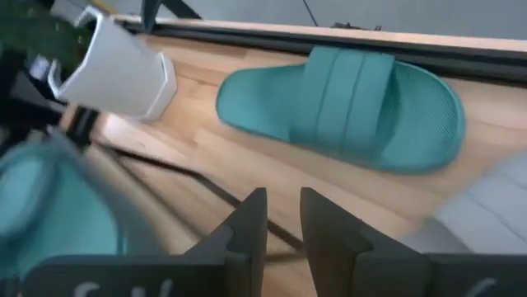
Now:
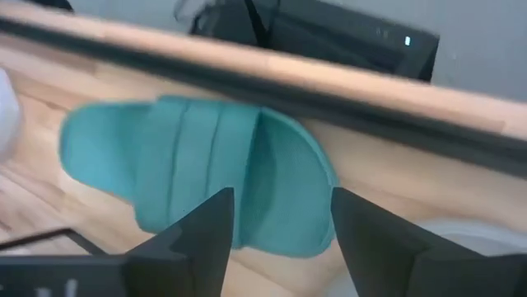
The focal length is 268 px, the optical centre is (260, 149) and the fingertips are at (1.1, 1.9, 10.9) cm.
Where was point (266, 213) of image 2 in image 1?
[391, 138]
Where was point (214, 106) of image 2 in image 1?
[359, 53]
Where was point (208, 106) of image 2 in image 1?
[355, 54]
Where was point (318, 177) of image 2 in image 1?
[443, 107]
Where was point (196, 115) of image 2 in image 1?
[345, 59]
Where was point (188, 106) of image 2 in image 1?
[339, 55]
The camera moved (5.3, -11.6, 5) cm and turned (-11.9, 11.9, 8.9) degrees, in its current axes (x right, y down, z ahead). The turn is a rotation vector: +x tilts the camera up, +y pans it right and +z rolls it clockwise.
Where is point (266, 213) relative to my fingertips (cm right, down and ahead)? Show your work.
In image 1: (391, 138)
Lens distortion: small
With the camera's turn undone = (391, 138) rotated by (11.9, -11.9, -8.9) degrees = (324, 68)
Shift in y = 68 − 213 = -145 px
Pixels from centre = 68 − 149 = -81 px
Depth = (focal length × move down − pixels from centre × move ahead) / shift = (268 × (-11.6) − (-81) × 5) / (-145) = (-3108.8 − (-405)) / (-145) = -2703.8 / (-145) = 18.6 cm
Right of the camera = (x − centre x) × depth / focal length = (266 − 260) × 18.6 / 268 = 0.4 cm
Down from the camera = (y − centre y) × depth / focal length = (213 − 149) × 18.6 / 268 = 4.4 cm
From the fingertips = (right, down, depth) − fingertips = (0.4, 4.4, 18.6) − (1.1, 1.9, 10.9) = (-0.7, 2.5, 7.7) cm
Between the fingers? no
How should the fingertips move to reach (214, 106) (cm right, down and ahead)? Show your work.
In image 1: (359, 53)
Lens distortion: small
With the camera's turn undone = (359, 53) rotated by (11.9, -11.9, -8.9) degrees = (286, -20)
Shift in y = -20 − 106 = -126 px
Pixels from centre = -20 − 149 = -169 px
Depth = (focal length × move down − pixels from centre × move ahead) / shift = (268 × (-11.6) − (-169) × 5) / (-126) = (-3108.8 − (-845)) / (-126) = -2263.8 / (-126) = 18.0 cm
Right of the camera = (x − centre x) × depth / focal length = (214 − 260) × 18.0 / 268 = -3.1 cm
Down from the camera = (y − centre y) × depth / focal length = (106 − 149) × 18.0 / 268 = -2.9 cm
From the fingertips = (right, down, depth) − fingertips = (-3.1, -2.9, 18.0) − (1.1, 1.9, 10.9) = (-4.2, -4.8, 7.1) cm
Between the fingers? no
